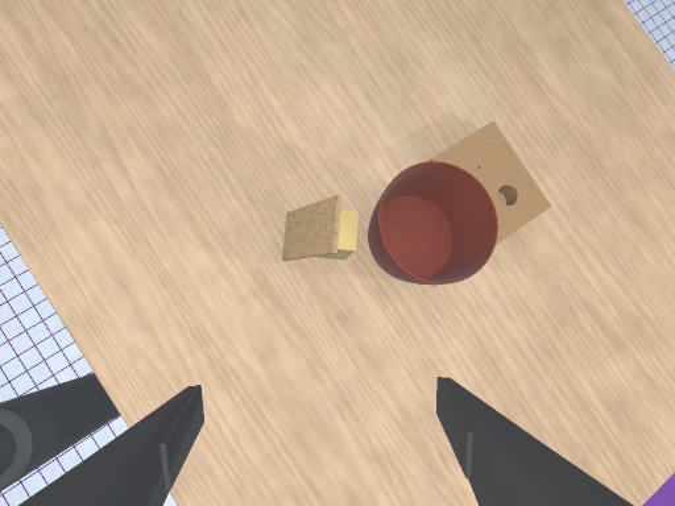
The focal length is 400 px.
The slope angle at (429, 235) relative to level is 0°.
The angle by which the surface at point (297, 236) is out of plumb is 28°.
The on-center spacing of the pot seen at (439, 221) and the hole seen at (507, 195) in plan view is 14.6 centimetres.
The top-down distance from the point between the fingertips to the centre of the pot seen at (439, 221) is 21.6 centimetres.
